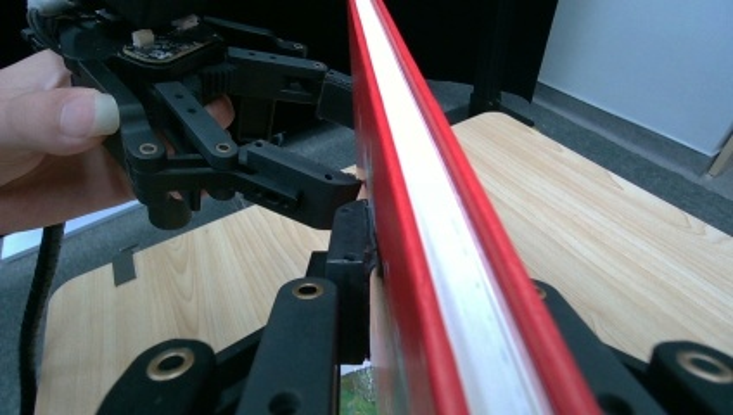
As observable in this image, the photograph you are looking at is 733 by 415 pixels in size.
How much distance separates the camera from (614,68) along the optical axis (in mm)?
1379

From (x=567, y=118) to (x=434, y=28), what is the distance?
26.88 inches

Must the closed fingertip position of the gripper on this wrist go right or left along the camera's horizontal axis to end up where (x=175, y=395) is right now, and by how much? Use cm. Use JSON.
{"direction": "left", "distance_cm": 3.4}

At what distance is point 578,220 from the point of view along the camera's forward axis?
383 millimetres

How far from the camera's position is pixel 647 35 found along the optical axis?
1.242 metres

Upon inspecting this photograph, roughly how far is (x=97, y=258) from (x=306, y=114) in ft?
3.091

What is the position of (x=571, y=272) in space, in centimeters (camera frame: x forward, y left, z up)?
(34.0, -18.7, -5.9)

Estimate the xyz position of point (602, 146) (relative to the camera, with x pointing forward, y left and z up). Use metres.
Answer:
(1.429, -0.908, 0.235)

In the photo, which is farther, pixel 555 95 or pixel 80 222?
pixel 555 95

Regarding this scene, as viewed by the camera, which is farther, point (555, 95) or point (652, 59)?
point (555, 95)

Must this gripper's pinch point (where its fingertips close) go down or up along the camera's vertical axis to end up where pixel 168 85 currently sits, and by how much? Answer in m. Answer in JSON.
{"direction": "up", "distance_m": 0.053}

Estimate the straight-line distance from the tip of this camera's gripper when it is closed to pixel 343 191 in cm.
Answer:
2.5

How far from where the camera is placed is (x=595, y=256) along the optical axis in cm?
34.9

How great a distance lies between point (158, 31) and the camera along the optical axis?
160 mm

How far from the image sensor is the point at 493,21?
4.367ft

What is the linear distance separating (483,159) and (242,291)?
1.055 ft

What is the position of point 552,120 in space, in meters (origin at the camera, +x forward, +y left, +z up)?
(1.598, -0.799, 0.373)

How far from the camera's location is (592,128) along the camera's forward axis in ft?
4.983

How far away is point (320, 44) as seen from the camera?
1.388 metres

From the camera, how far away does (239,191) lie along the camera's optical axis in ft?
0.428

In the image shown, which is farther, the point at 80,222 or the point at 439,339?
the point at 80,222

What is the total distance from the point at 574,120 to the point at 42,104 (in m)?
1.791

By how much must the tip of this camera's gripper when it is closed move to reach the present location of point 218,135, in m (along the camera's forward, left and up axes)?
(0.015, 0.059, 0.031)

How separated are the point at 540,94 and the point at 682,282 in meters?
1.593

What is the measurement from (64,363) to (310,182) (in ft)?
1.122

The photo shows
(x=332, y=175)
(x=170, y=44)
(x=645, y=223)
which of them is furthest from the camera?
(x=645, y=223)

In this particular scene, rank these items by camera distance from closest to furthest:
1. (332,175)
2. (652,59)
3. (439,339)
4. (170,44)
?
(439,339) → (332,175) → (170,44) → (652,59)
